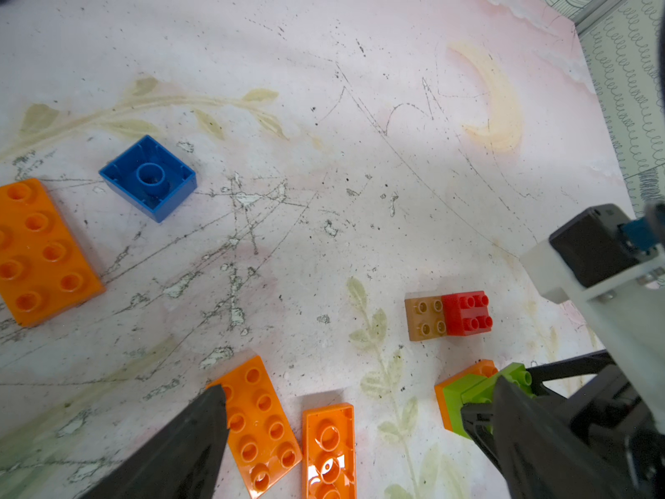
Which sideways error, right or left from the camera's view, does the blue square at (146, 174) have when the gripper is the reference?
(a) right (b) left
(b) left

Would cropping away the right half of this picture keep the blue square at (146, 174) in view?
(a) yes (b) no
(a) yes

